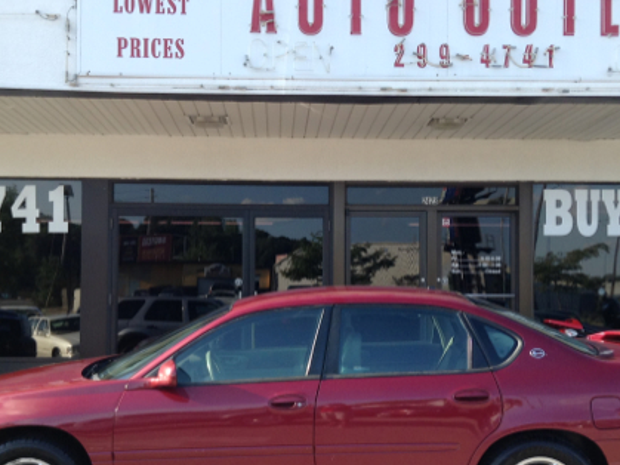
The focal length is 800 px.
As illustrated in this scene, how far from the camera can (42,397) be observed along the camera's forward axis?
4659mm

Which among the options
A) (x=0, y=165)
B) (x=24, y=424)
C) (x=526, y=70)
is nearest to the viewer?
(x=24, y=424)

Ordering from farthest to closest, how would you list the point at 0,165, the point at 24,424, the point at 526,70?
the point at 0,165 → the point at 526,70 → the point at 24,424

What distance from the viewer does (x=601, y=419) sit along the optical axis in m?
4.61

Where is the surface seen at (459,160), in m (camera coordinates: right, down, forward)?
(1.84, -0.88, 9.86)

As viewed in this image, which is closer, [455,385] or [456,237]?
[455,385]

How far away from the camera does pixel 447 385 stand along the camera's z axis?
4.66 m

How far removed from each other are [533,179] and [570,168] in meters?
0.48

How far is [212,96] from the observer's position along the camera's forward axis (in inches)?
303

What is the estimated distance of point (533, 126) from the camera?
910cm

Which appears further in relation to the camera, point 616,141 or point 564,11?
point 616,141

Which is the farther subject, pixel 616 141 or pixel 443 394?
pixel 616 141

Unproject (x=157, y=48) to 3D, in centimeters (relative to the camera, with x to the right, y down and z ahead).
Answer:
(-144, -174, 762)

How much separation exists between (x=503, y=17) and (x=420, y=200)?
2.83 m

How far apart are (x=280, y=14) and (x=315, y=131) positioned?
6.33ft

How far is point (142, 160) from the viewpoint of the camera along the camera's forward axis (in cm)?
969

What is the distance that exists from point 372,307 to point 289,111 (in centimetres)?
387

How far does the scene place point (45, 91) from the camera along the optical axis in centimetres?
758

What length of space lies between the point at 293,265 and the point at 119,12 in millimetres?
3721

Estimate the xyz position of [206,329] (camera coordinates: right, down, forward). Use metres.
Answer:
(-0.63, 0.59, 4.81)

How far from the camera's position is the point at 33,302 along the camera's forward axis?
9596 mm

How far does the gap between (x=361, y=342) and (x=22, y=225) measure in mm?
6218

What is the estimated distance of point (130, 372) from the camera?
477 cm
